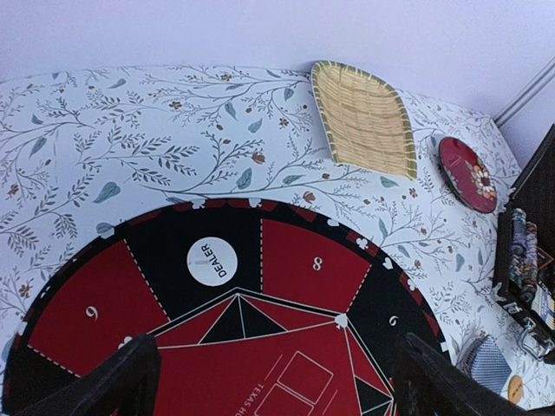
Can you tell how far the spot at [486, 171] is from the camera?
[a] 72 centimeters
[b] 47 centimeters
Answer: b
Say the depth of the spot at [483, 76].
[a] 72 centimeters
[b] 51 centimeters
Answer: b
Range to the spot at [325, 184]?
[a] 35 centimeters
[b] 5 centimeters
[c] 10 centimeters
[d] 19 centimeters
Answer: a
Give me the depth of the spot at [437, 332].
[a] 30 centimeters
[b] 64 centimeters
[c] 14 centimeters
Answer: a
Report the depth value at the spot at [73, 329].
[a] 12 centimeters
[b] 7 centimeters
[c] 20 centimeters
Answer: c
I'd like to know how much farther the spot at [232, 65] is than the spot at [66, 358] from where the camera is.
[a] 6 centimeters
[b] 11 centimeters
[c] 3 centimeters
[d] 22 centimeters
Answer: d
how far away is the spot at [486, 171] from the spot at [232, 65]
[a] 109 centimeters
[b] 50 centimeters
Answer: b
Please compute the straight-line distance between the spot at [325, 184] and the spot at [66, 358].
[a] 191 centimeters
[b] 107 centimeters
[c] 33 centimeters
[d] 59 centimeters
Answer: c
